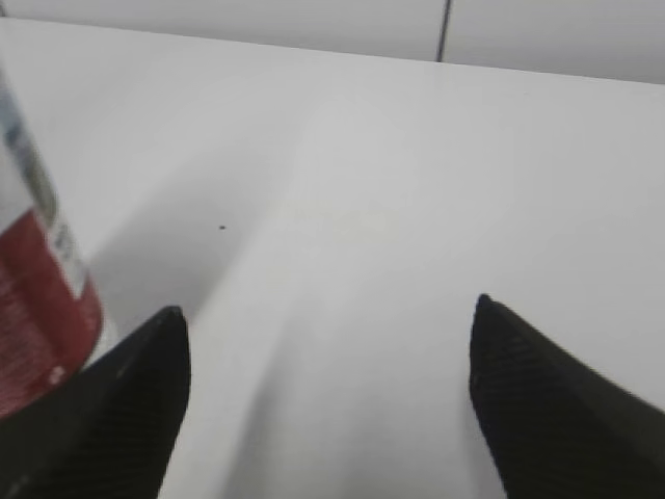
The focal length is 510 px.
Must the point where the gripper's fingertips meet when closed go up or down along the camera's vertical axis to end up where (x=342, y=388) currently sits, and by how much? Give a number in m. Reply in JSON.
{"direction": "down", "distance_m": 0.030}

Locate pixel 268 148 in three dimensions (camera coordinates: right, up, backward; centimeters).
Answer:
(-4.0, 5.0, -30.7)

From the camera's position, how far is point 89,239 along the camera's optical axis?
246mm

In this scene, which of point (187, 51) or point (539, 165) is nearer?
point (539, 165)

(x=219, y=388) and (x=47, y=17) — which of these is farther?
(x=47, y=17)

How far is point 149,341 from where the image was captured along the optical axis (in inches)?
3.85

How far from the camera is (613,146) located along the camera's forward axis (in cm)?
29.3

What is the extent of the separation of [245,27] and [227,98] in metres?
0.12

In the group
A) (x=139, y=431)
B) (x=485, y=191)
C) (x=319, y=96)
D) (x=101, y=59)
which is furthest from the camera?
(x=101, y=59)

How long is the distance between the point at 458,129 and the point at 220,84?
178 mm

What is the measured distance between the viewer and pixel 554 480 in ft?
0.27

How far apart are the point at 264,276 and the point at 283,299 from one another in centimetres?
1.7

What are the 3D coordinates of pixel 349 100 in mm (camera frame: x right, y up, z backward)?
(10, 90, -353)

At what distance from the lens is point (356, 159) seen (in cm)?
29.4

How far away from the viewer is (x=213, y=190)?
0.901ft

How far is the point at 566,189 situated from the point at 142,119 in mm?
263

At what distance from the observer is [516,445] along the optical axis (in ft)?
0.32

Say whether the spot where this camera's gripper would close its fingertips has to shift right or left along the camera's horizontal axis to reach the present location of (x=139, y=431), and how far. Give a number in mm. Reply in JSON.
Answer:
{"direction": "left", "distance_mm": 34}

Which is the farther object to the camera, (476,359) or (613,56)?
(613,56)

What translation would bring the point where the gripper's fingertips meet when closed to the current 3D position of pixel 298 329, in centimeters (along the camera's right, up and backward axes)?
(-1.3, -1.3, -7.9)

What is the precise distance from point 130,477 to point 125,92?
1.110 feet

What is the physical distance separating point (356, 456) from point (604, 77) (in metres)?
0.36

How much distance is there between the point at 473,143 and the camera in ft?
0.99

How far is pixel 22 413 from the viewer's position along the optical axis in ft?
0.25

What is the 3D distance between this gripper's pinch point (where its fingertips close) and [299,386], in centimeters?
6.8

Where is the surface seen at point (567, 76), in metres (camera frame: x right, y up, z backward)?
(0.167, 0.110, -0.368)

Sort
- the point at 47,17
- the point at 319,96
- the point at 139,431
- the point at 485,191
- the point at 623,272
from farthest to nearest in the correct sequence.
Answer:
1. the point at 47,17
2. the point at 319,96
3. the point at 485,191
4. the point at 623,272
5. the point at 139,431
